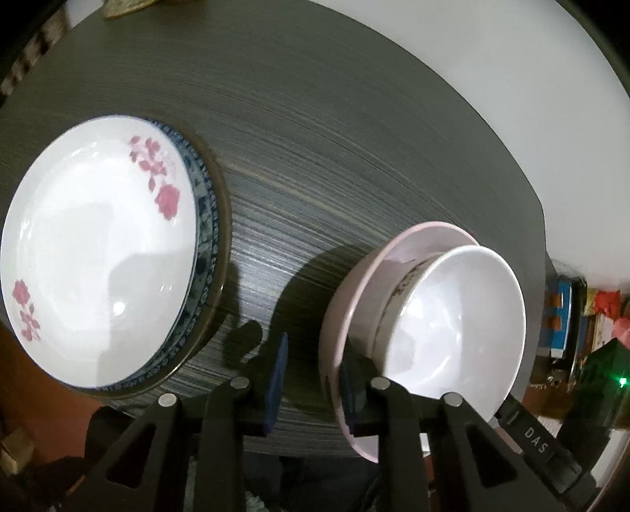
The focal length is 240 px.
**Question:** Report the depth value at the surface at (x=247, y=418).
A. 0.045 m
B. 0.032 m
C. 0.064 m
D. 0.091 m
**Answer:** C

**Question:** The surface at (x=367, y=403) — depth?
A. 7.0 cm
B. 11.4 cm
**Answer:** A

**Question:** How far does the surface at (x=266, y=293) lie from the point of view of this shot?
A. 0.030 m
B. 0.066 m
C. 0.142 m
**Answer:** C

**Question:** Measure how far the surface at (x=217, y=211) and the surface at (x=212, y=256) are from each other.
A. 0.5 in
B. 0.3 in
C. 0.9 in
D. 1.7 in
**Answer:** C

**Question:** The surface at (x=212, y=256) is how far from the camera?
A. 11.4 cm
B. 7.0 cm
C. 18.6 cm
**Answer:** A

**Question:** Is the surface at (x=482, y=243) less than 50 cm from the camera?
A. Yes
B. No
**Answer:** A

